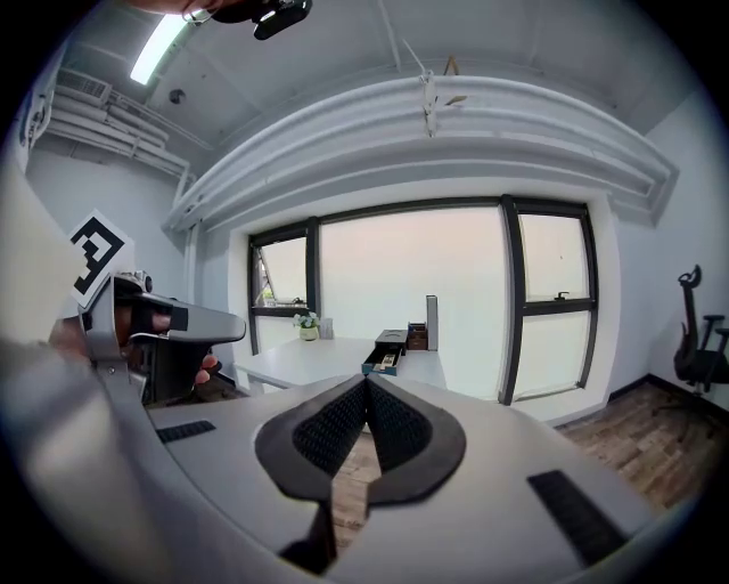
Q1. Depth estimate for the spot at 396,268, please. Use feet.
A1. It's roughly 4.5 ft from the lens.

Q2. Estimate the distance from the camera to the spot at 406,152. Use feet.
A2. It's 3.3 ft away.

Q3. If I drew a straight line from the spot at 406,152 to the spot at 407,297, how long would it be? Use feet.
A3. Best guess: 3.5 ft.

